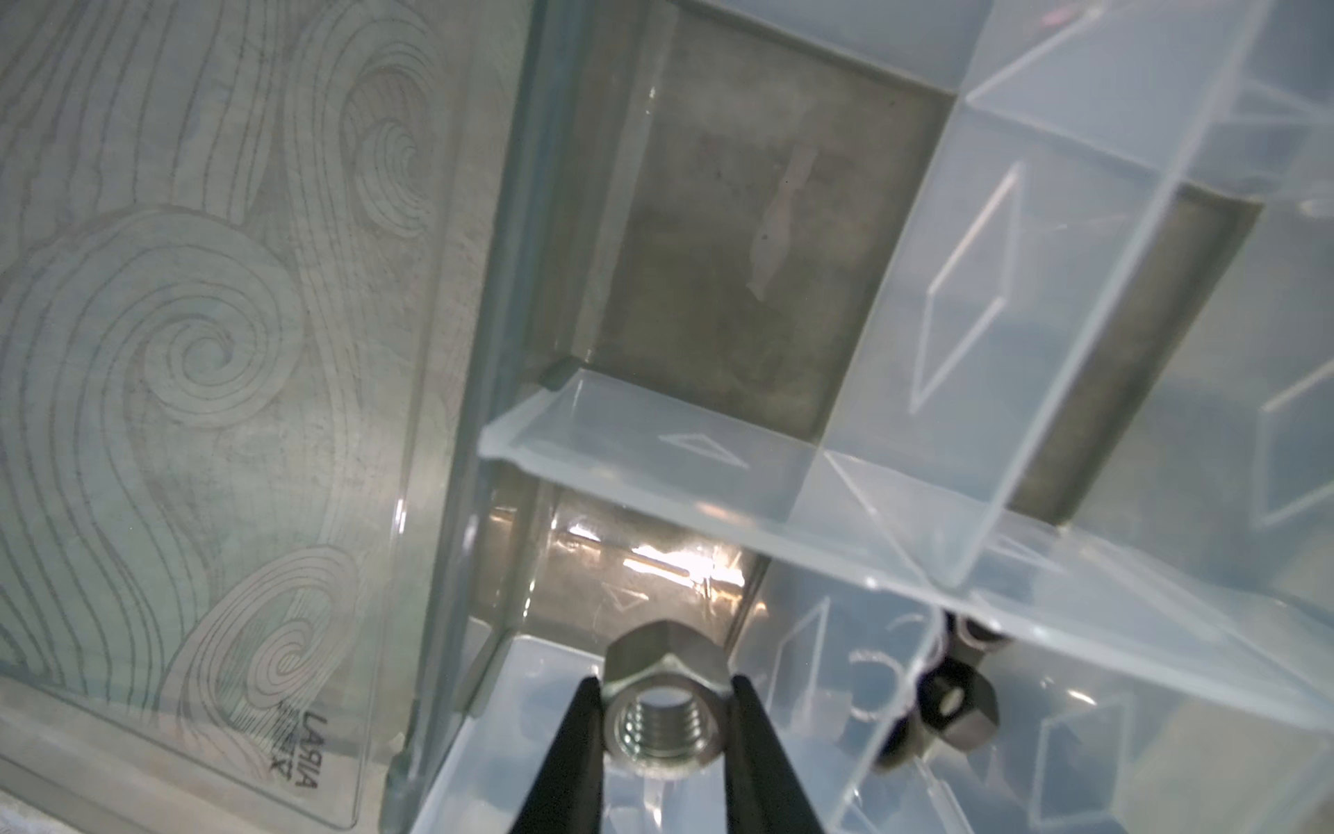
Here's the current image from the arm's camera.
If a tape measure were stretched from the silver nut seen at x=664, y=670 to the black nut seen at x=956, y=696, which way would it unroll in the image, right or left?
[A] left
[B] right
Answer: [B]
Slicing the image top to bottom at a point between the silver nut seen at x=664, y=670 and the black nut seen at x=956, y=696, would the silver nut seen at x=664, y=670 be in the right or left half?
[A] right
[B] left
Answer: [B]
